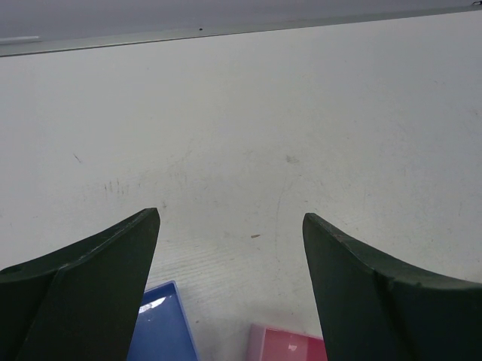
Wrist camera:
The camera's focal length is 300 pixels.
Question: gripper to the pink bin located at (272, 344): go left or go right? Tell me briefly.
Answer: It's right for the pink bin located at (272, 344).

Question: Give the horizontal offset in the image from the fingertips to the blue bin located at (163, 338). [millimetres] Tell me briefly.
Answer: Maybe 79 mm to the left.

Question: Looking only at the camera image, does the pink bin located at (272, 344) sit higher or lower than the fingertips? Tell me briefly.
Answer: In the camera image, the pink bin located at (272, 344) appears lower than the fingertips.

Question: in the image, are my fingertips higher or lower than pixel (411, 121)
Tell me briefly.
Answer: The fingertips are lower in the image.

